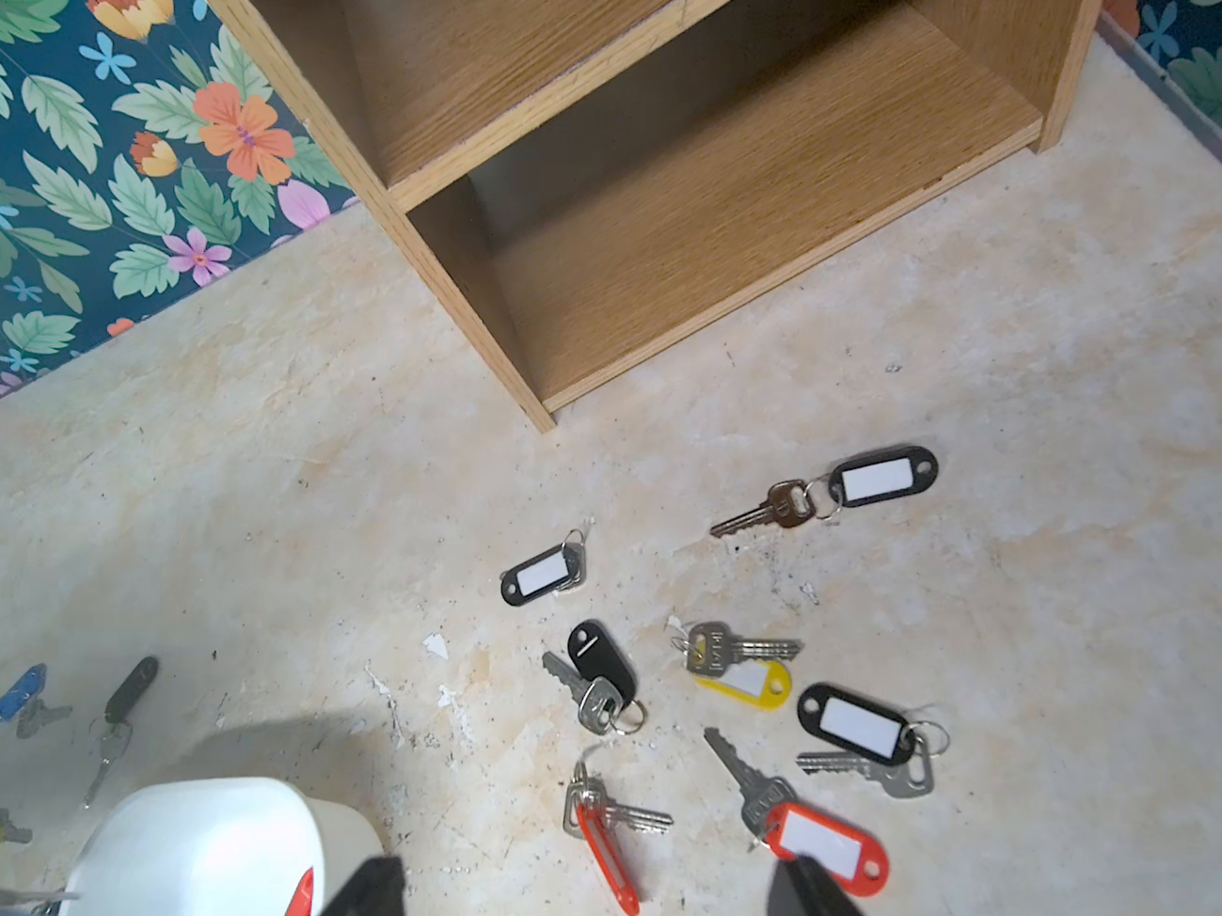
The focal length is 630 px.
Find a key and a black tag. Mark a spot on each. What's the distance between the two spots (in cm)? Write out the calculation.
Key: pixel (719, 649), depth ≈ 30.8 cm
Black tag: pixel (856, 723), depth ≈ 27.3 cm
Difference in the image plane ≈ 5.6 cm
Depth difference = 30.8 − 27.3 = 3.5 cm
Total distance = √(difference in the image plane² + depth difference²) = √(5.6² + 3.5²) = 6.6 cm
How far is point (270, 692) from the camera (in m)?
0.403
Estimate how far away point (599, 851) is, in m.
0.285
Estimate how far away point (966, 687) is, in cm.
26.7
